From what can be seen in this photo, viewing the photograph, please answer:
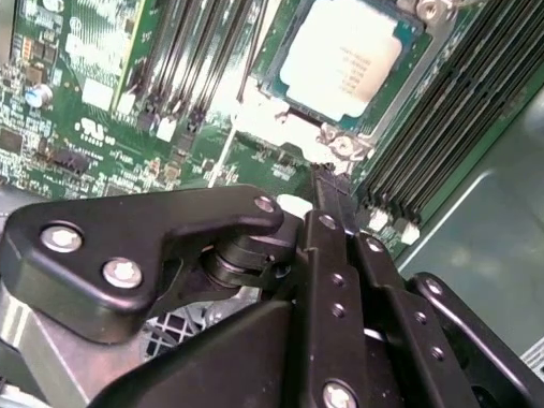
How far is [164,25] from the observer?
0.18 meters

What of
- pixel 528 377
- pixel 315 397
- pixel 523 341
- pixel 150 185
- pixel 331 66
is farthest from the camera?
pixel 150 185

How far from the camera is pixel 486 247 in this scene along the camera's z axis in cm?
18.8

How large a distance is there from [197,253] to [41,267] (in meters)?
0.04

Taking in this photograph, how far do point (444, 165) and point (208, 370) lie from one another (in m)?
0.18

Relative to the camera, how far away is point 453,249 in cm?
21.2

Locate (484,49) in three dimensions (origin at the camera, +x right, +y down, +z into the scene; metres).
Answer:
(0.093, -0.068, 0.184)

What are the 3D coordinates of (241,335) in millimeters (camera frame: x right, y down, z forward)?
(-5, 23, 74)

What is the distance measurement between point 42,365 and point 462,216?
7.87 inches

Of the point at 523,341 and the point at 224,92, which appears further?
the point at 224,92

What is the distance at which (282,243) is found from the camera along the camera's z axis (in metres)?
0.11

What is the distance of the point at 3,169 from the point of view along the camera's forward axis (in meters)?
0.24

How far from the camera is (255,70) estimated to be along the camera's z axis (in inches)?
7.71

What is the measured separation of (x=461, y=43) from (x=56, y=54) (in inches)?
7.21

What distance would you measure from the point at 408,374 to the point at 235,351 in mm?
35

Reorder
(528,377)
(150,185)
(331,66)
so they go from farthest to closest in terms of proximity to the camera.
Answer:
(150,185)
(331,66)
(528,377)

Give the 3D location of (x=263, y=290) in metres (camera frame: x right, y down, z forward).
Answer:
(-0.002, 0.025, 0.120)

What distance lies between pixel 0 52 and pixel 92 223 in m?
0.16

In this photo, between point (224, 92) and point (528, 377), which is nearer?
point (528, 377)

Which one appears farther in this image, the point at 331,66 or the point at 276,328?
the point at 331,66

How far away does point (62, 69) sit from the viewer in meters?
0.20

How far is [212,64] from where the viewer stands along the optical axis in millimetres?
196

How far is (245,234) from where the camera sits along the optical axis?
0.11 metres
